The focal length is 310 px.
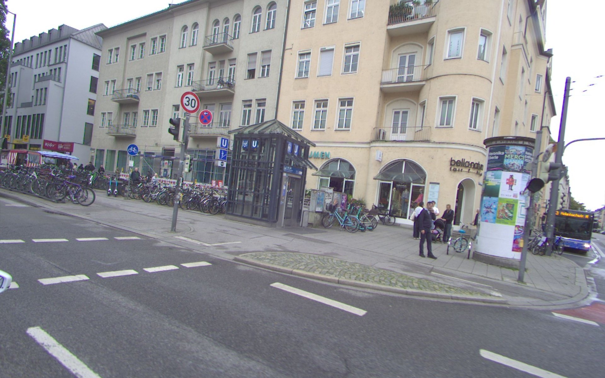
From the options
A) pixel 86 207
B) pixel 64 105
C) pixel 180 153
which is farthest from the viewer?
pixel 64 105

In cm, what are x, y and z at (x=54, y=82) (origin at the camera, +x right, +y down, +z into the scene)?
(-3539, -1572, 4402)

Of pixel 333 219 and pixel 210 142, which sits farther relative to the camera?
pixel 210 142

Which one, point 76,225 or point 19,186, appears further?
point 19,186

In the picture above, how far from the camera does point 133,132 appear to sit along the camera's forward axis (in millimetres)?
36065

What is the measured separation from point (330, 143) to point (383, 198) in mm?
5344

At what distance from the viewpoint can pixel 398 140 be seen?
19152mm

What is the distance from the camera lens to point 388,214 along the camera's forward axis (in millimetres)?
19494

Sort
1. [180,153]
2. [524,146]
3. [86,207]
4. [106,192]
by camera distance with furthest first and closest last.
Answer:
[180,153], [106,192], [86,207], [524,146]

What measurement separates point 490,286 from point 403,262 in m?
2.07

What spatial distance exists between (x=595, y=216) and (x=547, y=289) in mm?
18358

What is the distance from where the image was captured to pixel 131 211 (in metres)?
11.8

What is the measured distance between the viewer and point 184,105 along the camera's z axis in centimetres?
866

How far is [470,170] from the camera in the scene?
57.9 feet

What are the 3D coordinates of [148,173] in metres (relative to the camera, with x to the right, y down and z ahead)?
(-14.78, -2.22, 29.56)

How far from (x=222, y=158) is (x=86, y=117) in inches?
1543

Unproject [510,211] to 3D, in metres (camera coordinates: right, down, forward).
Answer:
(6.74, 0.43, 10.12)

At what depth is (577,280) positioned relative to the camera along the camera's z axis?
953cm

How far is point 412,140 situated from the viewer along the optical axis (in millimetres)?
18666

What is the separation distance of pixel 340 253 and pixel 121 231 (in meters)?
5.87

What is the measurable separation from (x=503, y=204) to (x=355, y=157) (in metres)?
11.8

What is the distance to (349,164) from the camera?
21.8 metres
